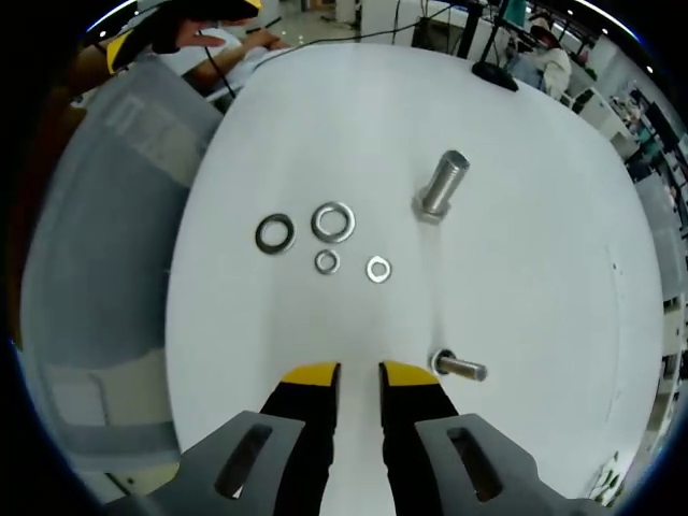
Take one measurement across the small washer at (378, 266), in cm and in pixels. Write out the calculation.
Real size ≈ 2.0 cm
Edges: (378, 256), (378, 283)
Apparent size = 283 - 256 = 27 px
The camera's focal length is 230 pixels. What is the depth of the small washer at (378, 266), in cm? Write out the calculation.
Distance = focal length * real size / apparent size = 230 * 2.0 / 27 = 17.0 cm
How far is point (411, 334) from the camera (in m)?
0.155
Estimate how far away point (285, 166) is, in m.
0.198
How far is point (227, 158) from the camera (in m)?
0.205
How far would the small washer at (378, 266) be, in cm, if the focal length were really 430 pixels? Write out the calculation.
Distance = focal length * real size / apparent size = 430 * 2.0 / 27 = 31.9 cm
